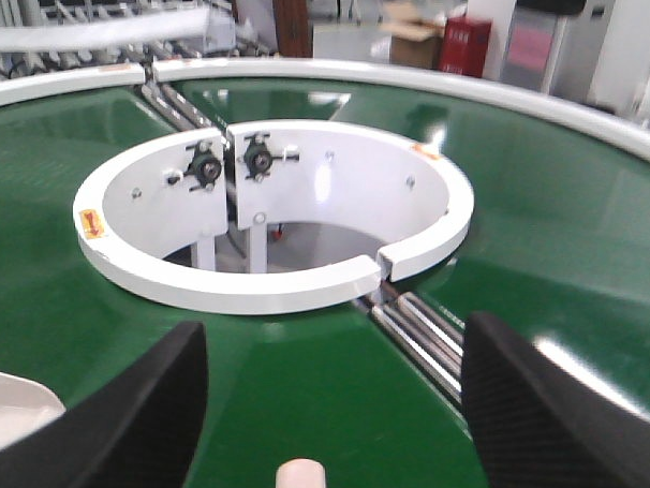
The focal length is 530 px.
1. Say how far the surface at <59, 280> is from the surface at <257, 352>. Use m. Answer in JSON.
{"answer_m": 0.297}
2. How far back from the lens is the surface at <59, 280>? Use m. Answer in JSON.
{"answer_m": 0.705}
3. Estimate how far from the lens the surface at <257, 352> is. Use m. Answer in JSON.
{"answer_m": 0.609}
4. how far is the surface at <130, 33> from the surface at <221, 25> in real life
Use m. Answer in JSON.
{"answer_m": 0.312}
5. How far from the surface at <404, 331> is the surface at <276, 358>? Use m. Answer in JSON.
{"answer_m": 0.162}
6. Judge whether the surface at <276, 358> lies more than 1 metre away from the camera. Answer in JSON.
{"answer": false}
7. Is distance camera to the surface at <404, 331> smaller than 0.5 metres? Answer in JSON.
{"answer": false}
